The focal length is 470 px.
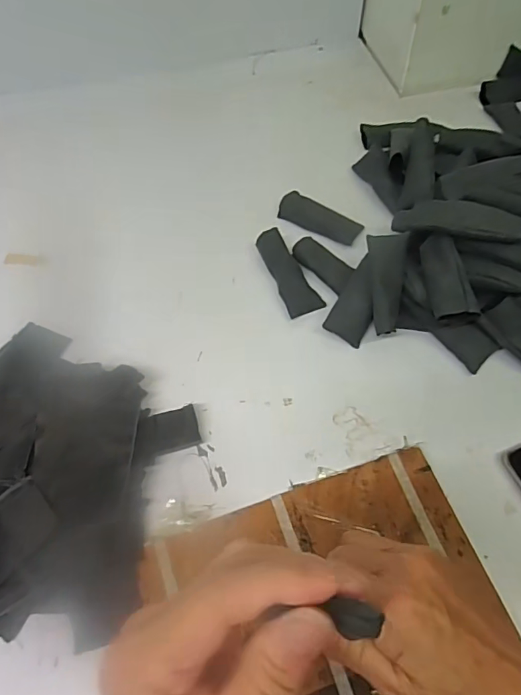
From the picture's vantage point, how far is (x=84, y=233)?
57.9 centimetres

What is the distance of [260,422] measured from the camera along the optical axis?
0.446m

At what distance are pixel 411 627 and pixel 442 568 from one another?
0.636 feet

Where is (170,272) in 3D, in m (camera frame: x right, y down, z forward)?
(-0.104, -0.086, 0.543)

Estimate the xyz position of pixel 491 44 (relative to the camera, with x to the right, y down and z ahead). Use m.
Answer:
(0.331, -0.434, 0.673)

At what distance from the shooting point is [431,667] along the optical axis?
195mm

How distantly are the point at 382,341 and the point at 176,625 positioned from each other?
383 mm

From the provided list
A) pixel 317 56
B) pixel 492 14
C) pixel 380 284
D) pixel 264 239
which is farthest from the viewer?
pixel 317 56

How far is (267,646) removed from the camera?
14.5 cm

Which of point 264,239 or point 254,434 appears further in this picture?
point 264,239

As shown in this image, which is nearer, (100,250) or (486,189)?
(486,189)

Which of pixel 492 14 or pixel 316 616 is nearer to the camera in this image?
pixel 316 616

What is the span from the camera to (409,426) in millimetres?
440

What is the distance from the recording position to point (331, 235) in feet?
1.795

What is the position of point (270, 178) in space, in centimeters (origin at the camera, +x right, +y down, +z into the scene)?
(1.3, -21.8, 60.7)

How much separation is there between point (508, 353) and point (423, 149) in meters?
0.255

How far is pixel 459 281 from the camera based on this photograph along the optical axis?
431mm

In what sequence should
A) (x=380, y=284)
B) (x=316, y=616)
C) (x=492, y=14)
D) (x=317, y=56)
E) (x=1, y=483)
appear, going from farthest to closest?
(x=317, y=56)
(x=492, y=14)
(x=380, y=284)
(x=1, y=483)
(x=316, y=616)

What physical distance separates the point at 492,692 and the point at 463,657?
18mm

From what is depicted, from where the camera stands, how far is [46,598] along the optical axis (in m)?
0.369

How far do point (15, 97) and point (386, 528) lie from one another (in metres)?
0.797

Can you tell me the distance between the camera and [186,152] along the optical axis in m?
0.620

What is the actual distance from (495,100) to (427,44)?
124 mm
